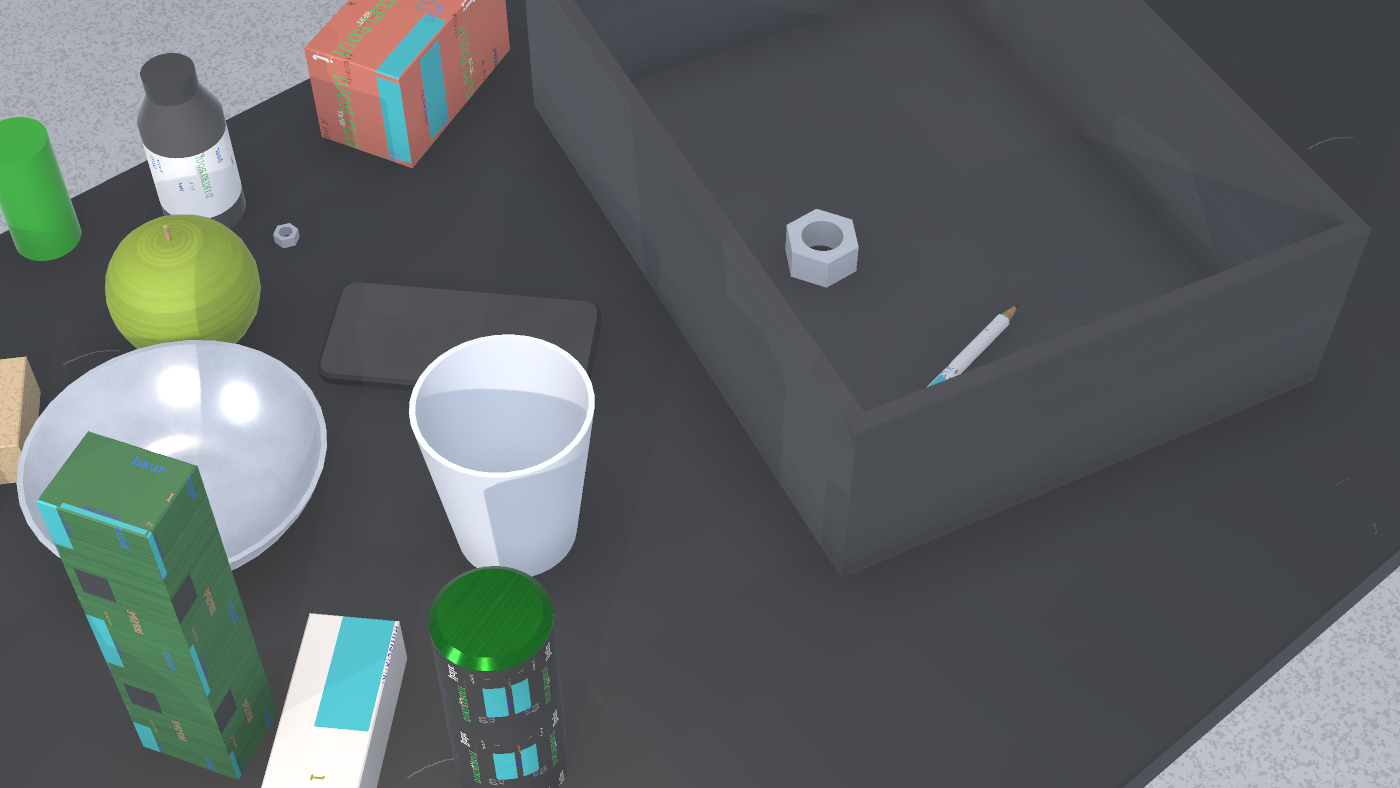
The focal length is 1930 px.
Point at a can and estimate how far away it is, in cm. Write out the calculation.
Position in the image: (500, 679)
Edge pixels: (440, 685), (559, 673)
Size in pixels = √((559 − 440)² + (685 − 673)²) = 120 px
Real size ≈ 5.1 cm
Depth = focal length × real size / size in pixels = 1930 × 5.1 / 120 = 82.0 cm
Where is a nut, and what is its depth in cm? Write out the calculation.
Position in the image: (823, 235)
Edge pixels: (820, 285), (823, 211)
Size in pixels = √((823 − 820)² + (285 − 211)²) = 74 px
Real size ≈ 4.5 cm
Depth = focal length × real size / size in pixels = 1930 × 4.5 / 74 = 117.4 cm
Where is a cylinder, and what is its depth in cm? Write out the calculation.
Position in the image: (35, 192)
Edge pixels: (6, 119), (54, 258)
Size in pixels = √((54 − 6)² + (258 − 119)²) = 147 px
Real size ≈ 8.6 cm
Depth = focal length × real size / size in pixels = 1930 × 8.6 / 147 = 112.9 cm
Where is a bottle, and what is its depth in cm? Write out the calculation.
Position in the image: (188, 143)
Edge pixels: (146, 154), (228, 132)
Size in pixels = √((228 − 146)² + (154 − 132)²) = 85 px
Real size ≈ 4.7 cm
Depth = focal length × real size / size in pixels = 1930 × 4.7 / 85 = 106.7 cm
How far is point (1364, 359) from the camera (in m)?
1.086
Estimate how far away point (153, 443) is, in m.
1.036
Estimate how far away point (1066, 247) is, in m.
1.137
